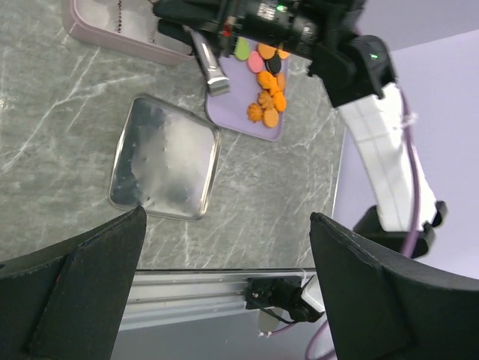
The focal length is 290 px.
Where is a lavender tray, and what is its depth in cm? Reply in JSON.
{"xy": [227, 109], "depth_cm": 58.5}
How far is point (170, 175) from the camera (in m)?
0.510
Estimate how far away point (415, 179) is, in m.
0.350
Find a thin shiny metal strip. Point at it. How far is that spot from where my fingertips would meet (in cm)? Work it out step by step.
Where the fingertips would meet: pixel (226, 216), depth ~ 14.9 cm
Thin shiny metal strip: pixel (163, 298), depth ~ 51.5 cm
Ahead = object depth - fingertip depth = 51.5 - 14.9 = 36.6 cm
Right of the fingertips ~ -12.6 cm
Down from the fingertips ~ 18.7 cm
Distance = sqrt(ahead**2 + right**2 + down**2) = sqrt(36.6**2 + (-12.6)**2 + 18.7**2) = 43.0 cm
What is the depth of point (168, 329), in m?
0.523
